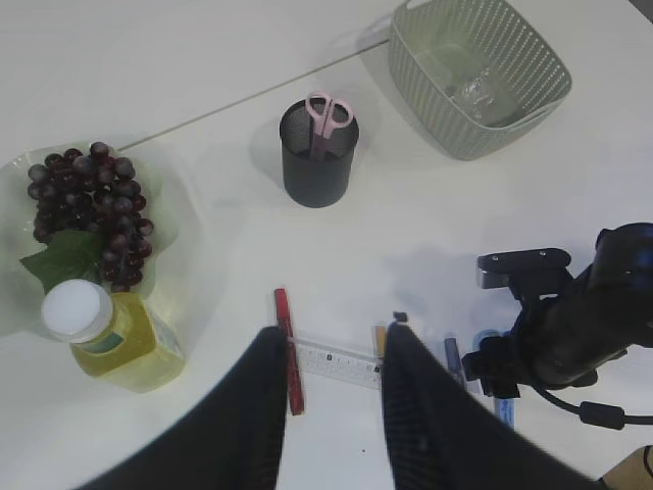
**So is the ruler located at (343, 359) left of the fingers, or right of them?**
Right

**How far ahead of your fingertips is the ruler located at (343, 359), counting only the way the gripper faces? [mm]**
About 340 millimeters

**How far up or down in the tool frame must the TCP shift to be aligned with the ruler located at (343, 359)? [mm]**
Down by 244 millimeters

